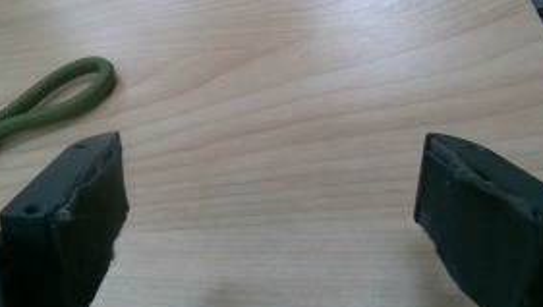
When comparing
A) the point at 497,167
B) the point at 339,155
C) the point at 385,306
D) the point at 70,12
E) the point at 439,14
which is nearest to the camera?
the point at 497,167

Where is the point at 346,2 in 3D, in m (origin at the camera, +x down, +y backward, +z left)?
(-0.067, -0.186, -0.033)

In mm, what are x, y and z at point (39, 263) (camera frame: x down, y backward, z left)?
(18, -66, 38)

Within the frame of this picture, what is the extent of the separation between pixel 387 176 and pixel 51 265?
97mm

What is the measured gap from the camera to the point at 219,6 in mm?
206

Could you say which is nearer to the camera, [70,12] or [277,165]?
[277,165]

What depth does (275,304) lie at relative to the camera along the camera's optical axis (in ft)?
0.38

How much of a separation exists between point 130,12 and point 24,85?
0.07 meters

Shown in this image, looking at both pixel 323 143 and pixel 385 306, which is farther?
pixel 323 143

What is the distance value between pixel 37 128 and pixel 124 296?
9.8 cm

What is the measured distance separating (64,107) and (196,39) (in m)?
0.07

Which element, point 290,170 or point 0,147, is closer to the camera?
point 290,170

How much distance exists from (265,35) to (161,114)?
58mm

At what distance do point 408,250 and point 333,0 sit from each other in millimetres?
120

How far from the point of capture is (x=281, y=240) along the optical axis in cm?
12.5

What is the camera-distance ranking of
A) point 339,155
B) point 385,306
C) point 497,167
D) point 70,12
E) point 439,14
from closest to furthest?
point 497,167 → point 385,306 → point 339,155 → point 439,14 → point 70,12

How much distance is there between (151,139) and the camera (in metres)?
0.16

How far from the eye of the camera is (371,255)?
11.7cm

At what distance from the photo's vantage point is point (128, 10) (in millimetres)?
223

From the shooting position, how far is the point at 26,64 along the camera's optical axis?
0.697ft

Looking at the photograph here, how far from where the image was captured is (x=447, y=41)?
6.29 inches

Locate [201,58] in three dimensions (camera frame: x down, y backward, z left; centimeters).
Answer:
(-4.2, -18.4, 3.1)

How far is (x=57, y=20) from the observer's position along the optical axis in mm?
235
